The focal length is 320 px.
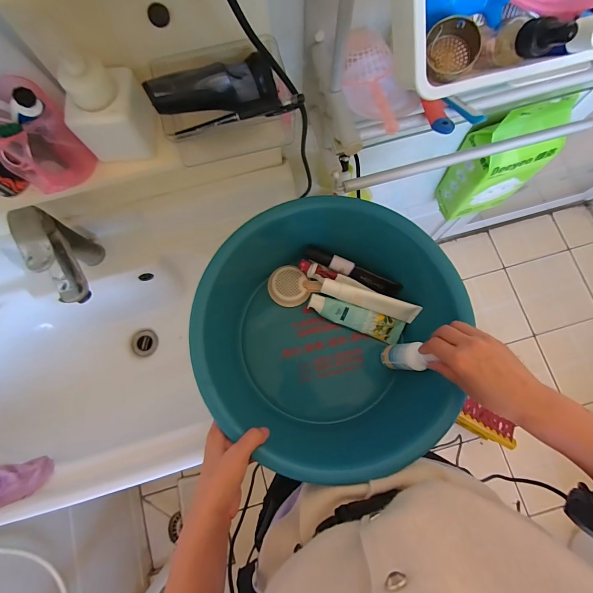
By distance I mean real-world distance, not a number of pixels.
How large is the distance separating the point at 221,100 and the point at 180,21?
7.9 centimetres

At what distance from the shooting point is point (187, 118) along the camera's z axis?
0.404m

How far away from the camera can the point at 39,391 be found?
0.639m

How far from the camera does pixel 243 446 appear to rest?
36.2cm

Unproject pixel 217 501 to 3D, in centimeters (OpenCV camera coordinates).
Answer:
(-8.1, 21.1, 32.8)

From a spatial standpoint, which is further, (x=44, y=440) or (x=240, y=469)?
(x=44, y=440)

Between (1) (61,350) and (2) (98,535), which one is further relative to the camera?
(2) (98,535)

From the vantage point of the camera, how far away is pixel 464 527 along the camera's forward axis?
9.75 inches

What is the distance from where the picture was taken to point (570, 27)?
0.189 metres

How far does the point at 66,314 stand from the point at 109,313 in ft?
0.255

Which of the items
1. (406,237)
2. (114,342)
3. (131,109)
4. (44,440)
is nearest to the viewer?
(131,109)

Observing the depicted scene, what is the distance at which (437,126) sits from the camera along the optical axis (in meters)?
0.361

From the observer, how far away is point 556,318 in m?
1.420

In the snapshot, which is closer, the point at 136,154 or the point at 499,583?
the point at 499,583

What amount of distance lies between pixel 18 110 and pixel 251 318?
0.377 metres

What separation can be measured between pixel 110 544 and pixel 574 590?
1325 mm

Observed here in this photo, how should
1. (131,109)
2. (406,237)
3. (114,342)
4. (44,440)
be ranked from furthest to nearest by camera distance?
(114,342) > (44,440) > (406,237) > (131,109)

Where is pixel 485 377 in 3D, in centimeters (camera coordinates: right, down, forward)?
(20.0, 8.5, 33.9)

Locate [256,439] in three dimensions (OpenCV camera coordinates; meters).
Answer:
(-0.046, 0.169, 0.376)

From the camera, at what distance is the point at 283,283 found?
55.1 cm

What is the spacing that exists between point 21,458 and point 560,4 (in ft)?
3.059

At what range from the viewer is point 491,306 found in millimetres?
1425

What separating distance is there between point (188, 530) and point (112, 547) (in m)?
1.075
